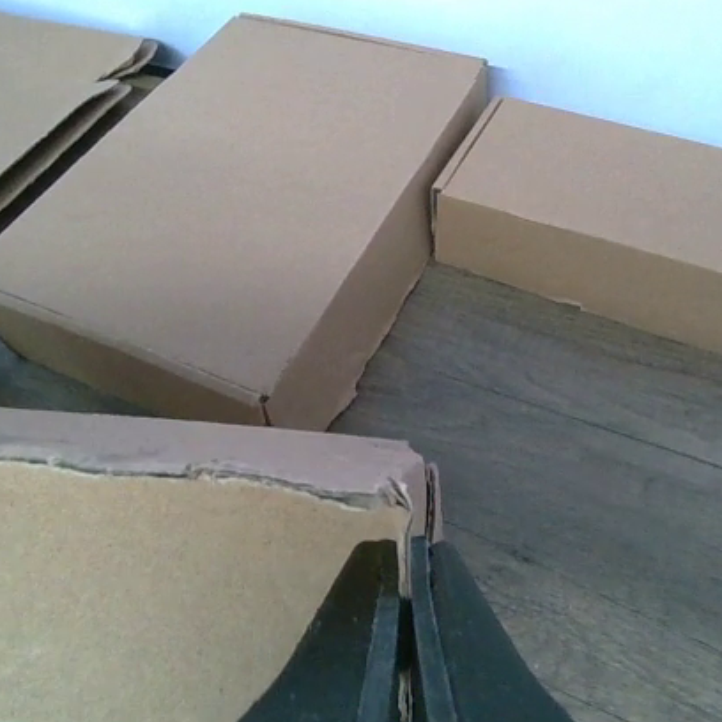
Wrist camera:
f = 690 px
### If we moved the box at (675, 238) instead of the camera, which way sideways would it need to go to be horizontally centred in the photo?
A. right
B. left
B

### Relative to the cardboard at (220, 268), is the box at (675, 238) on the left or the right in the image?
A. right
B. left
A

